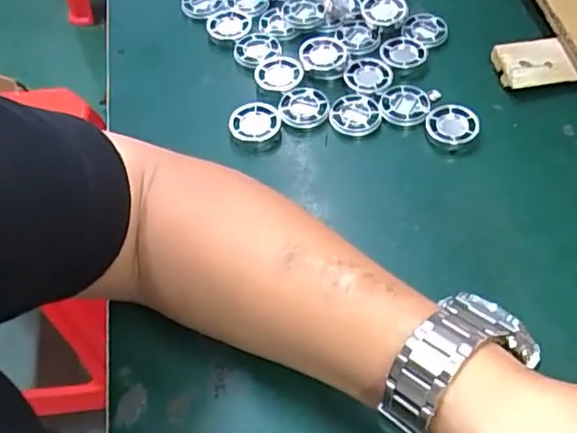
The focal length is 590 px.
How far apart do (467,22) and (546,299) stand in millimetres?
277

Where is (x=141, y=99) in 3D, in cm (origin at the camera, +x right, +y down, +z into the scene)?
(-12.1, -9.6, 49.3)

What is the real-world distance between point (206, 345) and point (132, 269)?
0.218ft

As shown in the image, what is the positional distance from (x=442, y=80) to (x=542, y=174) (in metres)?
0.113

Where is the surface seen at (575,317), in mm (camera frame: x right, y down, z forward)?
(175, 61, 356)

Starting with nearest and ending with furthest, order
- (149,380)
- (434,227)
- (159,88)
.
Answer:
(149,380)
(434,227)
(159,88)

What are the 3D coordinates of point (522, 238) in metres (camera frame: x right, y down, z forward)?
(0.158, 0.015, 0.395)

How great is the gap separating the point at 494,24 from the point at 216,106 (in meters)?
0.258

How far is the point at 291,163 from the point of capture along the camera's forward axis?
442 millimetres

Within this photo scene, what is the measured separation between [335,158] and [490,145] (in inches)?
4.60

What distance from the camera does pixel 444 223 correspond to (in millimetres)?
405

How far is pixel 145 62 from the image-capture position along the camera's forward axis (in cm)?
52.0

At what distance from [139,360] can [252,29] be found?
29.9 cm

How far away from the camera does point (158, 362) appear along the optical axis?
354 millimetres

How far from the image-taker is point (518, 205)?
41.0 centimetres

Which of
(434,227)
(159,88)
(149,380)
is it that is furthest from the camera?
(159,88)

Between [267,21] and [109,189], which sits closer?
[109,189]

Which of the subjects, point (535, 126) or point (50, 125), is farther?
point (535, 126)

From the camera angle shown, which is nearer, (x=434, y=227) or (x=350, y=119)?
(x=434, y=227)

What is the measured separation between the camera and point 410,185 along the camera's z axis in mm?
426

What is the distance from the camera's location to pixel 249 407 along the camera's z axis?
0.336 metres

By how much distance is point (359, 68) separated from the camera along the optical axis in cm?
48.0

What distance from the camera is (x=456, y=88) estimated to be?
472 mm
